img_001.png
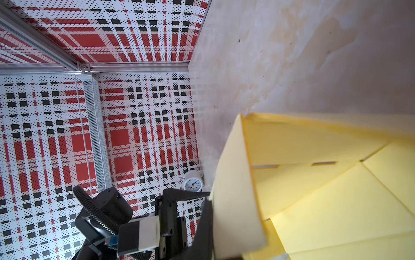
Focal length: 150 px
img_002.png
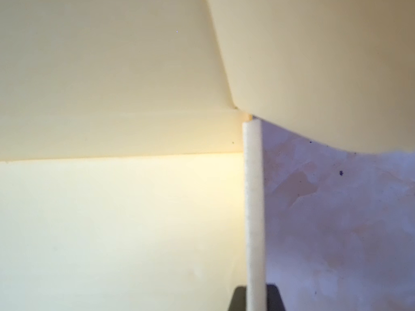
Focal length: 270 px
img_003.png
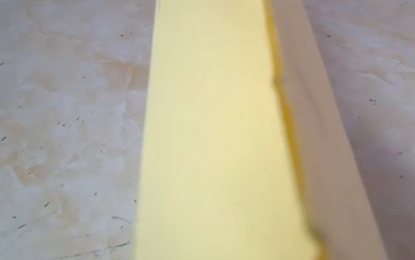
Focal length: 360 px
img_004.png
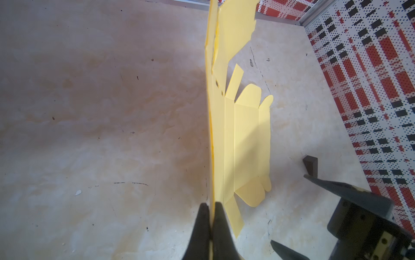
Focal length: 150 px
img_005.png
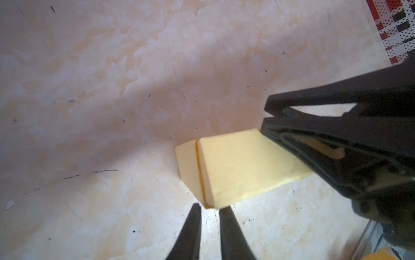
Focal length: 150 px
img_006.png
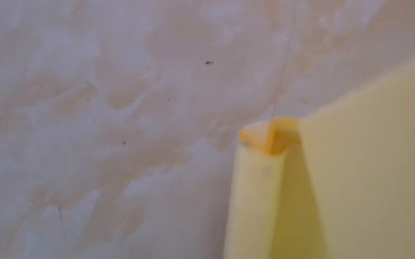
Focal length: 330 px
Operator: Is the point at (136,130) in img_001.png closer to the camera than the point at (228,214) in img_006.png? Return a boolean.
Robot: False
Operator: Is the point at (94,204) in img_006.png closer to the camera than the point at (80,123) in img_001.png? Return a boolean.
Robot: True
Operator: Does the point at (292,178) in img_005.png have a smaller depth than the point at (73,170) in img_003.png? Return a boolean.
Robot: True
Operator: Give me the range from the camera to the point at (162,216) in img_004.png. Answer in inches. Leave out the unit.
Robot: 9.2
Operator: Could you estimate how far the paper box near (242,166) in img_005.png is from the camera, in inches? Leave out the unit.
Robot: 3.8
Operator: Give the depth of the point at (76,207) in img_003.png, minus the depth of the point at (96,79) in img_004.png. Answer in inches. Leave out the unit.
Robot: -1.4
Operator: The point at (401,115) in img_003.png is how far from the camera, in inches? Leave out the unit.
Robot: 8.7
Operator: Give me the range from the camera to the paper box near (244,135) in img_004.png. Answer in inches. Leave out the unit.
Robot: 12.7
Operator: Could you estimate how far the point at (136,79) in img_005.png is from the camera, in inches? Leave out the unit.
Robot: 7.1
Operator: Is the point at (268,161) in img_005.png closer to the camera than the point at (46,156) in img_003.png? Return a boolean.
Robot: True
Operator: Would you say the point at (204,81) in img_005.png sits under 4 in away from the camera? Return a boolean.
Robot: False
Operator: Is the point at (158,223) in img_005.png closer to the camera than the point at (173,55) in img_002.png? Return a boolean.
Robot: False
